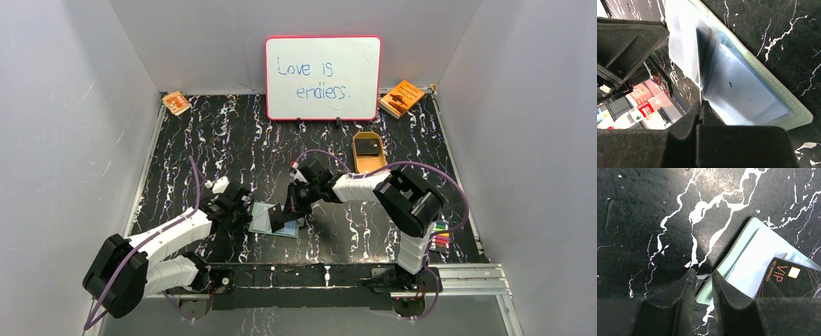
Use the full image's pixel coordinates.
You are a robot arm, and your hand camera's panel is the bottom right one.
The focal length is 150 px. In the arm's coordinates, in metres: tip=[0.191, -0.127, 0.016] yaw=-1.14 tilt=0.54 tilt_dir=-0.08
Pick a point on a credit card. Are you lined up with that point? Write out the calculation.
Credit card: pixel (787, 280)
Going straight down, the gripper lands at: (702, 270)
Offset right in the picture ≈ 0.086 m
Offset up in the picture ≈ -0.012 m
Picture right, in the arm's axes = (cos(yaw), sin(yaw)) = (cos(-1.14), sin(-1.14)) = (0.418, -0.909)
Picture up, in the arm's axes = (-sin(yaw), cos(yaw)) = (0.909, 0.418)
Move = offset right · picture right + offset up · picture up = 0.086 · (0.418, -0.909) + (-0.012) · (0.909, 0.418) = (0.025, -0.083) m
New position = tip + move = (0.191, -0.127) + (0.025, -0.083) = (0.216, -0.210) m
Length of the move = √(0.025² + (-0.083)²) = 0.087 m
Lined up (within 0.02 m)? 0.087 ≥ 0.02, so no
